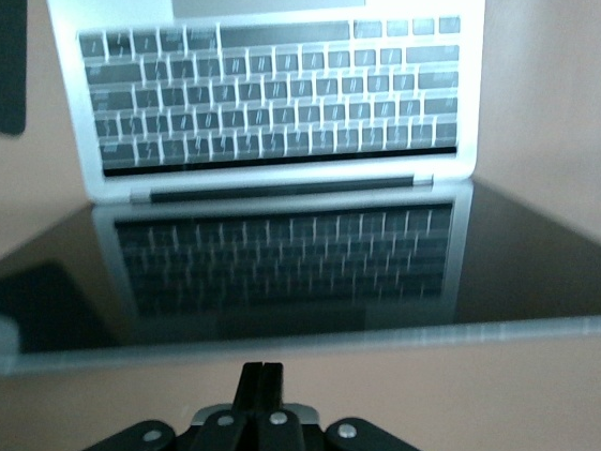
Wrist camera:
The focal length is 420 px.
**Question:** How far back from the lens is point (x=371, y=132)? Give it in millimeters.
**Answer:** about 316 mm

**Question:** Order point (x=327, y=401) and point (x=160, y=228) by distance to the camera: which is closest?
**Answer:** point (x=160, y=228)

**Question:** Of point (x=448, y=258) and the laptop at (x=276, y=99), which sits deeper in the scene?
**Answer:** the laptop at (x=276, y=99)

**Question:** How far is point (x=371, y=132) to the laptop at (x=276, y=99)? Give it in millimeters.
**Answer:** about 75 mm

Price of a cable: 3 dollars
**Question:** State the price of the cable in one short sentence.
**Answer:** The cable costs 3 dollars.

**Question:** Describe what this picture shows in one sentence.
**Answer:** An open silver laptop with dark keys sits on a tan surface, its keyboard reflected in its glossy dark screen, with a black gripper at the bottom edge of the view.

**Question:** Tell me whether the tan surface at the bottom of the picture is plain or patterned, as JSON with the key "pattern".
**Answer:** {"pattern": "plain"}

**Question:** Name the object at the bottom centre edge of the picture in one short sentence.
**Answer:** It is a black gripper with round metal screws or pins.

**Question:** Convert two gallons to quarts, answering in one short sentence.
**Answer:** Two gallons is eight quarts.

